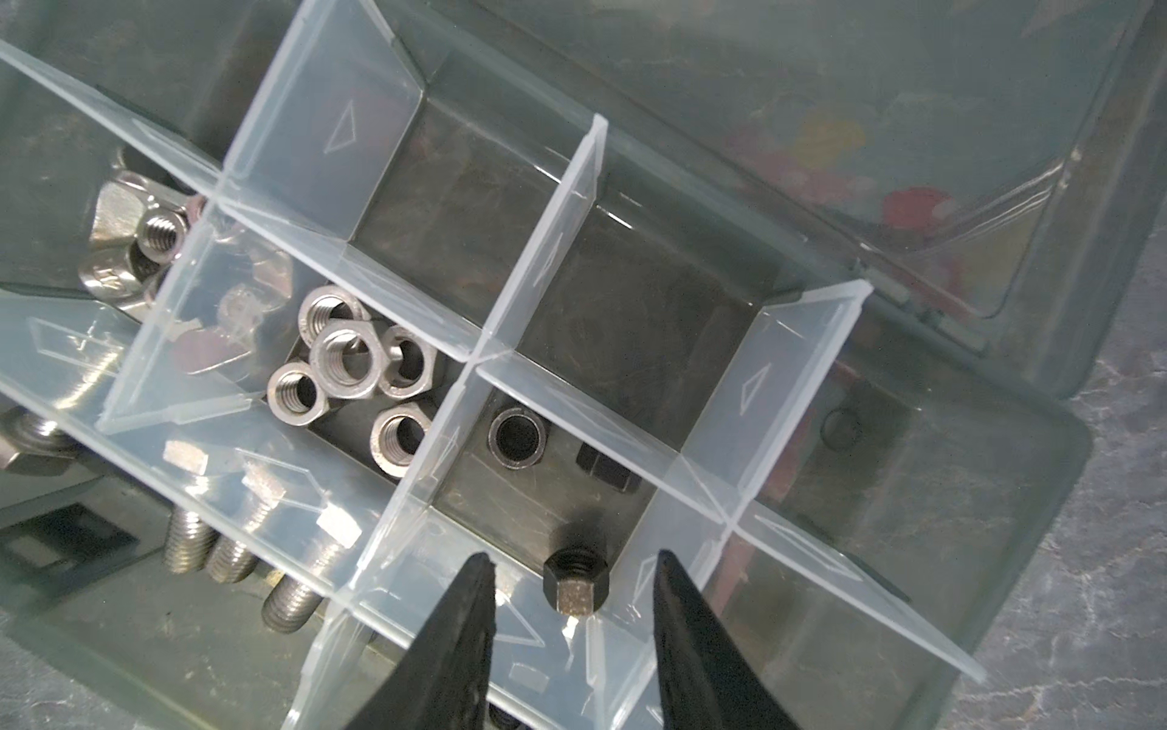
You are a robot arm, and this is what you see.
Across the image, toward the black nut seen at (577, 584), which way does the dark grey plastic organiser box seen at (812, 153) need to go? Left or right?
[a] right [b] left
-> [b] left
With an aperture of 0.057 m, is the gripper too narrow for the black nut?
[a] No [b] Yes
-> [a] No
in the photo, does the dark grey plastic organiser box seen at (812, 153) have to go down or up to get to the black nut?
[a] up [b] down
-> [b] down
